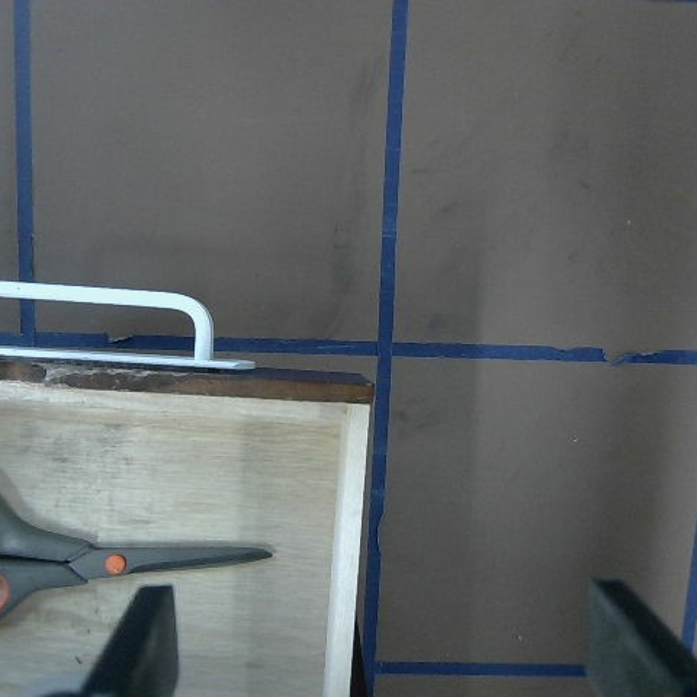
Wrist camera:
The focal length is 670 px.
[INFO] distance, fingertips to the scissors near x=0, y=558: 26.7 centimeters
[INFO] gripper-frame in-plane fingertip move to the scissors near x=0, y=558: left 18.1 centimeters, down 6.7 centimeters
